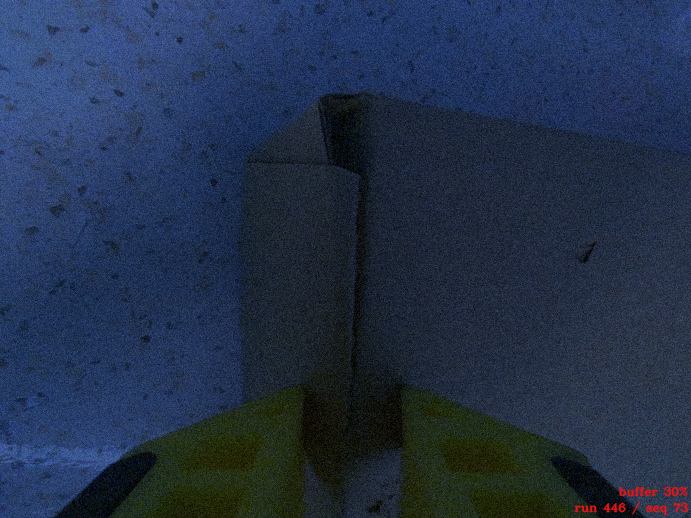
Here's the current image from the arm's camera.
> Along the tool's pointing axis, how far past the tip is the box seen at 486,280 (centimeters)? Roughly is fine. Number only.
3
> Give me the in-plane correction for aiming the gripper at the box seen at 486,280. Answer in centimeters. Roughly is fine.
right 4 / up 1
